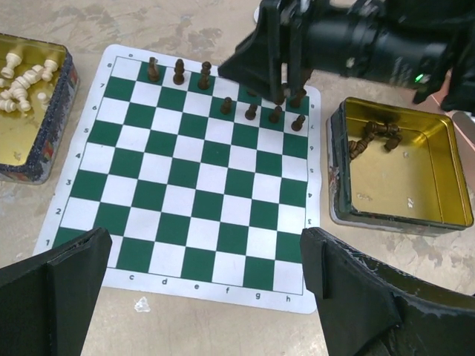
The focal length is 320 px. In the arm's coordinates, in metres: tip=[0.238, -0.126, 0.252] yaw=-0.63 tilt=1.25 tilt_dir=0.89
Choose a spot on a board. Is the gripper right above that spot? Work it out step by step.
Board: at (194, 178)
Where the gripper would land: (187, 286)
Error right in the picture ~ 0.002 m
Error up in the picture ~ 0.133 m
Picture right, in the arm's axes = (cos(yaw), sin(yaw)) = (cos(-0.63), sin(-0.63)) = (0.808, -0.589)
Picture up, in the arm's axes = (-sin(yaw), cos(yaw)) = (0.589, 0.808)
Move = error right * picture right + error up * picture up = 0.002 * (0.808, -0.589) + 0.133 * (0.589, 0.808) = (0.080, 0.106) m
Target = tip + move = (0.238, -0.126) + (0.080, 0.106) = (0.318, -0.020) m
Distance to move = sqrt(0.080**2 + 0.106**2) = 0.133 m
Lined up (within 0.02 m)? 0.133 >= 0.02, so no
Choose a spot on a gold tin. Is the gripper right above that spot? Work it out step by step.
Gold tin: at (398, 190)
Where the gripper would land: (187, 286)
Error right in the picture ~ 0.298 m
Error up in the picture ~ 0.136 m
Picture right, in the arm's axes = (cos(yaw), sin(yaw)) = (cos(-0.63), sin(-0.63)) = (0.808, -0.589)
Picture up, in the arm's axes = (-sin(yaw), cos(yaw)) = (0.589, 0.808)
Move = error right * picture right + error up * picture up = 0.298 * (0.808, -0.589) + 0.136 * (0.589, 0.808) = (0.321, -0.066) m
Target = tip + move = (0.238, -0.126) + (0.321, -0.066) = (0.559, -0.192) m
Distance to move = sqrt(0.321**2 + (-0.066)**2) = 0.328 m
Lined up (within 0.02 m)? 0.328 >= 0.02, so no
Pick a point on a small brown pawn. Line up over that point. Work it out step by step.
Small brown pawn: at (296, 125)
Where the gripper would land: (187, 286)
Error right in the picture ~ 0.146 m
Error up in the picture ~ 0.223 m
Picture right, in the arm's axes = (cos(yaw), sin(yaw)) = (cos(-0.63), sin(-0.63)) = (0.808, -0.589)
Picture up, in the arm's axes = (-sin(yaw), cos(yaw)) = (0.589, 0.808)
Move = error right * picture right + error up * picture up = 0.146 * (0.808, -0.589) + 0.223 * (0.589, 0.808) = (0.249, 0.094) m
Target = tip + move = (0.238, -0.126) + (0.249, 0.094) = (0.487, -0.032) m
Distance to move = sqrt(0.249**2 + 0.094**2) = 0.266 m
Lined up already (within 0.02 m)? 0.266 >= 0.02, so no
